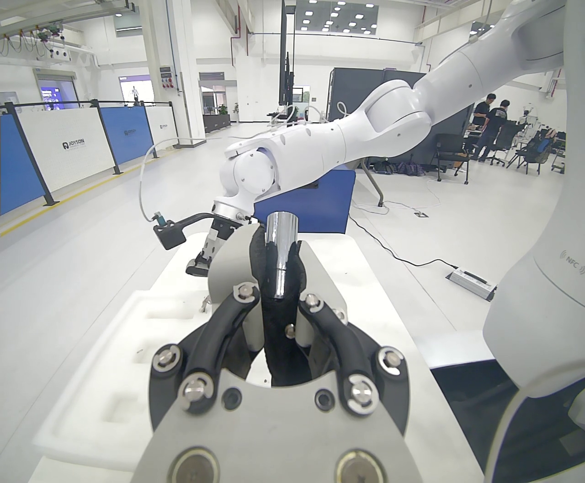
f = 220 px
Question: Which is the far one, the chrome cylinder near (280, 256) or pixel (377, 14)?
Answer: pixel (377, 14)

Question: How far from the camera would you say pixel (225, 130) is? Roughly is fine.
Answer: 6.9 meters

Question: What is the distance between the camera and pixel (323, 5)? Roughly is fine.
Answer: 5.3 meters

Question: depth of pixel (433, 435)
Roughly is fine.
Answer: 0.3 meters

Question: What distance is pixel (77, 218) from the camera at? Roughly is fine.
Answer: 2.3 meters

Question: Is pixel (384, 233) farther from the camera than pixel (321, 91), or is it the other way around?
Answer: pixel (321, 91)

